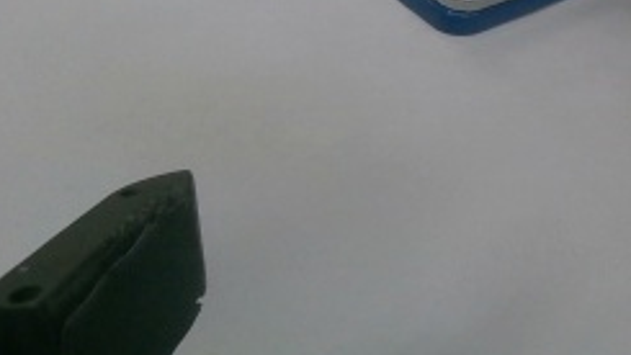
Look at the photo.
(1) Which is the more distant of the spot at pixel [616, 299] and the spot at pixel [436, 50]?
Solution: the spot at pixel [436, 50]
(2) What's the as-the-crow-flies distance from the spot at pixel [616, 299] to the spot at pixel [140, 111] in cm?
Solution: 18.3 cm
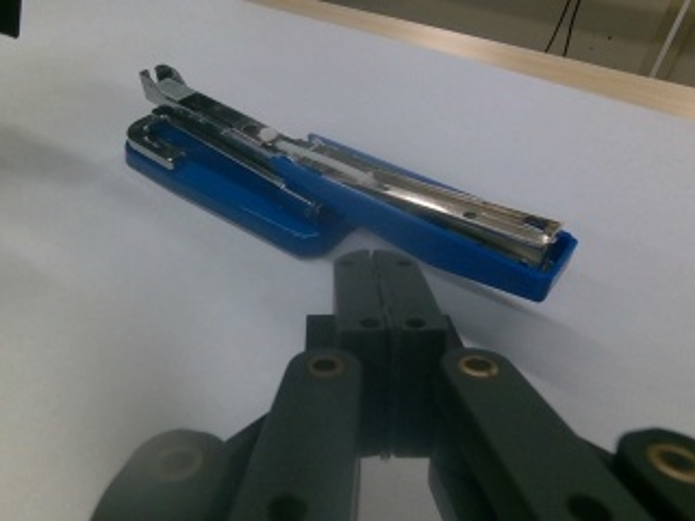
(3) Which is the more distant of the spot at pixel [481, 326] and the spot at pixel [624, 29]?
Solution: the spot at pixel [624, 29]
(4) What's the as-the-crow-flies distance from the spot at pixel [617, 413] to the spot at pixel [641, 172] in cm?
Solution: 14.2 cm
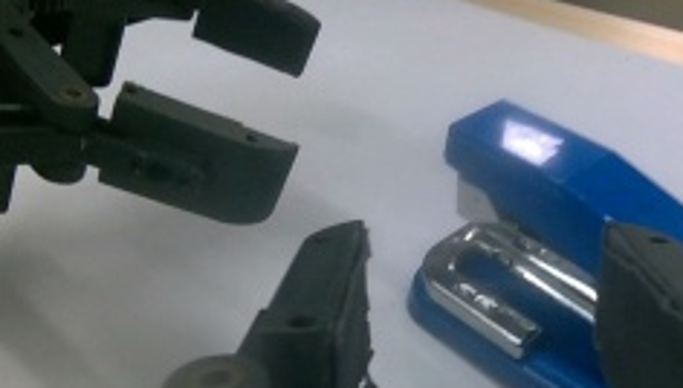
(5) Which is the more distant of the spot at pixel [267, 293] and the spot at pixel [664, 314]?
Solution: the spot at pixel [267, 293]
(6) What's the as-the-crow-flies distance from the spot at pixel [478, 319] to the spot at pixel [177, 276] in cm?
Solution: 10.9 cm
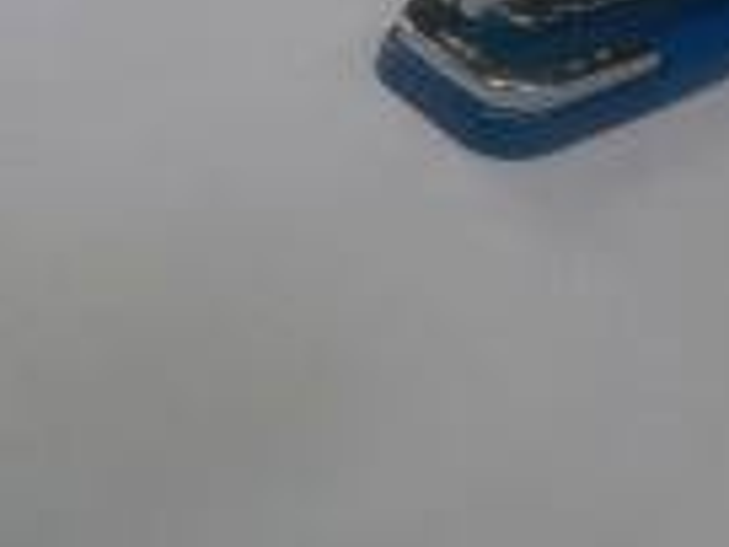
(7) Which is the more distant of the spot at pixel [217, 8] and the spot at pixel [624, 281]?
Solution: the spot at pixel [217, 8]
(8) What's the as-the-crow-flies distance from the spot at pixel [420, 77] to the spot at pixel [431, 265] in cm?
Solution: 6.0 cm
